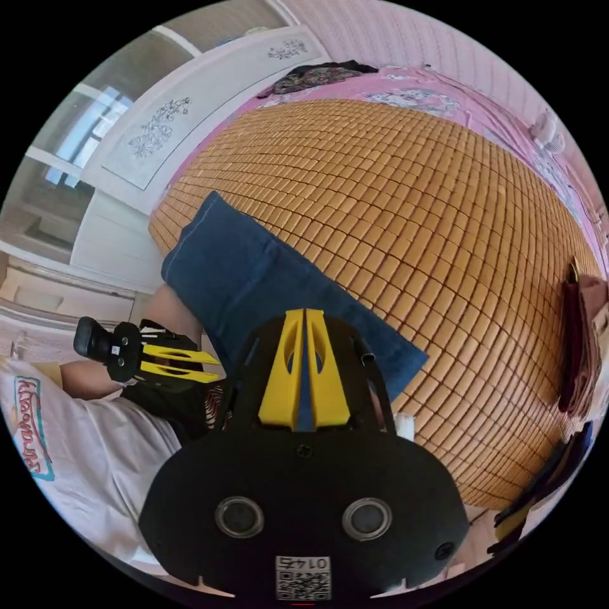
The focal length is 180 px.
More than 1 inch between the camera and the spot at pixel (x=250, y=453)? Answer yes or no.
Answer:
Yes
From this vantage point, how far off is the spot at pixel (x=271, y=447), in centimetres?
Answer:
The spot at pixel (x=271, y=447) appears at a camera distance of 4 centimetres.
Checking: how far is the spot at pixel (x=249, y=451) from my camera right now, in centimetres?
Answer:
The z-distance from the camera to the spot at pixel (x=249, y=451) is 4 centimetres.
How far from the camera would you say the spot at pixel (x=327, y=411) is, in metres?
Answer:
The spot at pixel (x=327, y=411) lies at roughly 0.06 metres from the camera.
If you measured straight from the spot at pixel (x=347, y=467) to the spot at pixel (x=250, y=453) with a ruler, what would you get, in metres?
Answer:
The spot at pixel (x=250, y=453) lies at a distance from the spot at pixel (x=347, y=467) of about 0.03 metres.
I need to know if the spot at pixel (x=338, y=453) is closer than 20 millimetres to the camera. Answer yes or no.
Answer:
No
